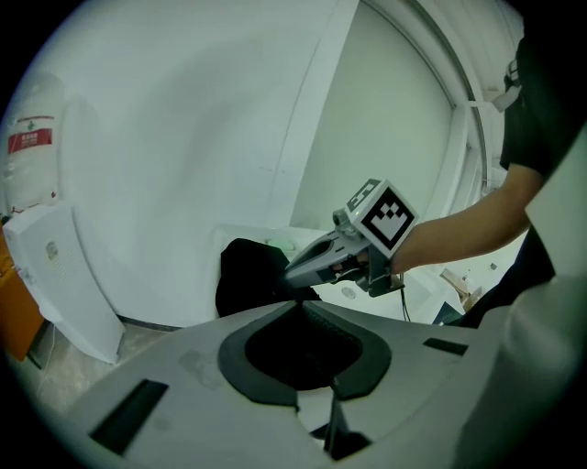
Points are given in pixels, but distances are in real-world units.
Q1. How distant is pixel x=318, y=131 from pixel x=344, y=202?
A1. 38.8 centimetres

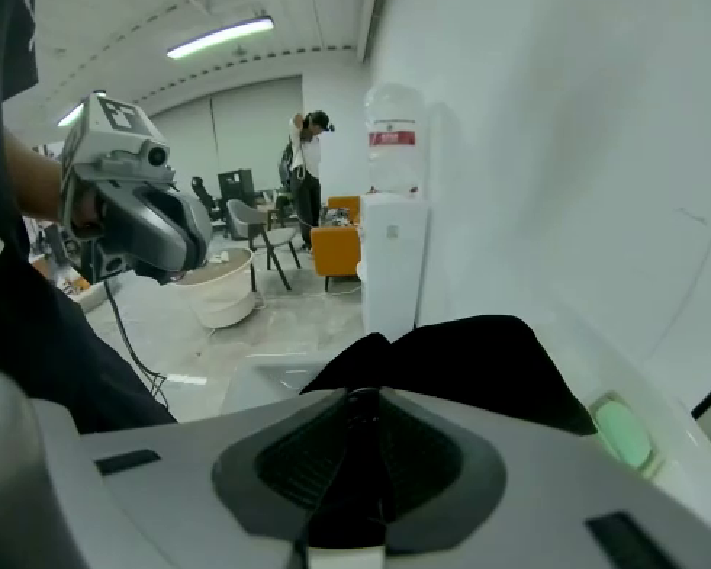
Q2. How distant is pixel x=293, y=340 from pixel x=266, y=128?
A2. 368.8 centimetres

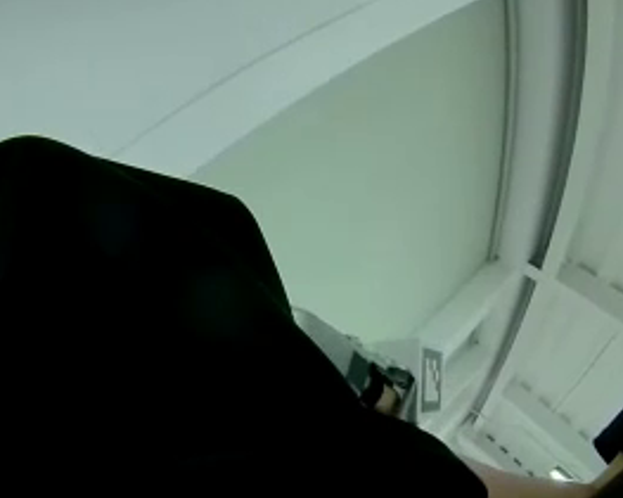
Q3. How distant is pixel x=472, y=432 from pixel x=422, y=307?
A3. 349.5 centimetres

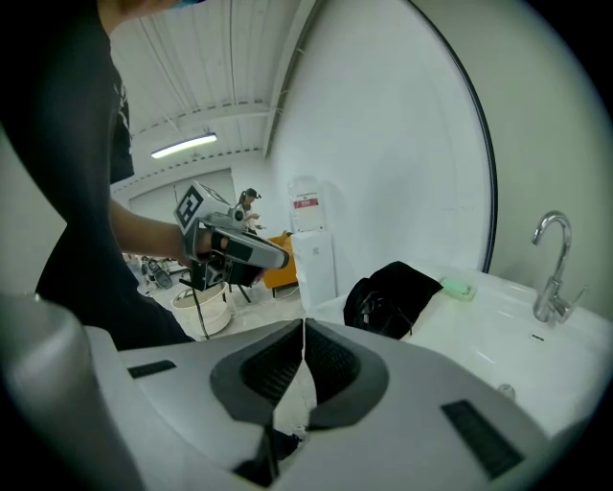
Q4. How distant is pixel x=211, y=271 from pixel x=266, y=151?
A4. 401.8 centimetres

